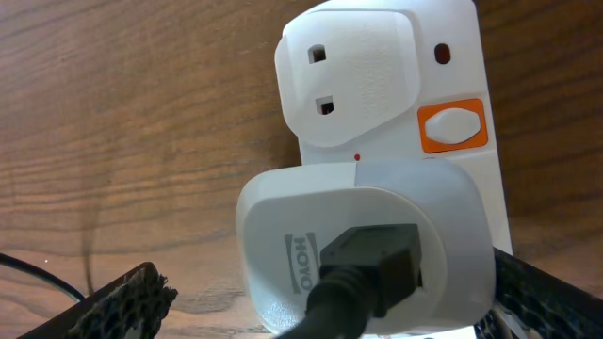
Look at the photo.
range the surface at (154, 249) to the surface at (455, 121) = 162 mm
the surface at (154, 249) distance from lens = 171 mm
the surface at (337, 269) depth from viewpoint = 44 mm
sensor-to-surface at (455, 121) distance = 97 mm
distance camera to the surface at (561, 244) = 108 mm
point-to-point distance the surface at (561, 244)–the surface at (462, 250) = 71 mm
